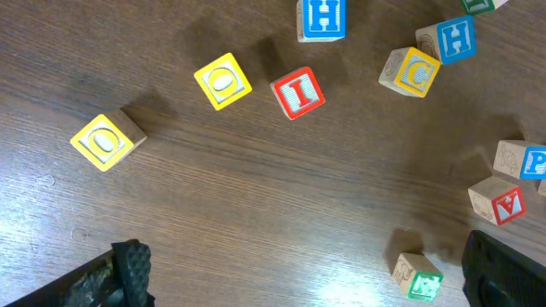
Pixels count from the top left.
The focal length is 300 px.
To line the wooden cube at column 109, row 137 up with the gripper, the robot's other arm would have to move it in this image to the right.
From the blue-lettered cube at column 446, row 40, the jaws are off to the left as seen in the photo.
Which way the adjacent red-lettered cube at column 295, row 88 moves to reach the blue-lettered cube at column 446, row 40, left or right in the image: right.
